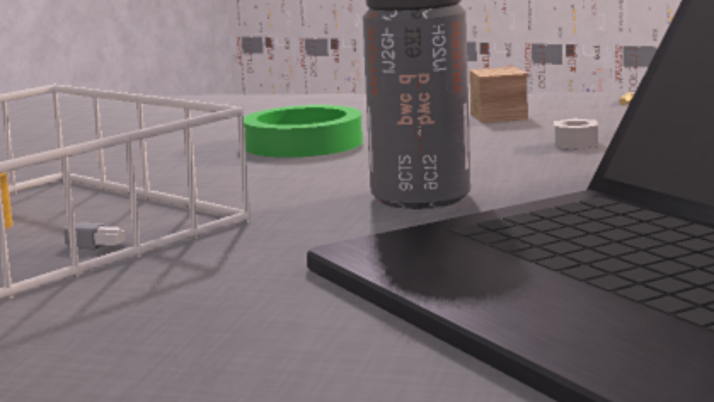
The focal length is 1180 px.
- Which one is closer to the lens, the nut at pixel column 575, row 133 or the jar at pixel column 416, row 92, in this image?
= jar
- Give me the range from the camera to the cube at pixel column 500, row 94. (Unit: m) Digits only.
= 1.037
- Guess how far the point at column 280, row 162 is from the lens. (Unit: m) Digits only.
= 0.930
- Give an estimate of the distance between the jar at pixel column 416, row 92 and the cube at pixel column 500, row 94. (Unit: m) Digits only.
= 0.296
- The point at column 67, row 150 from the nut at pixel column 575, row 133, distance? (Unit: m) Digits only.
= 0.426
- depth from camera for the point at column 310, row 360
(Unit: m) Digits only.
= 0.540
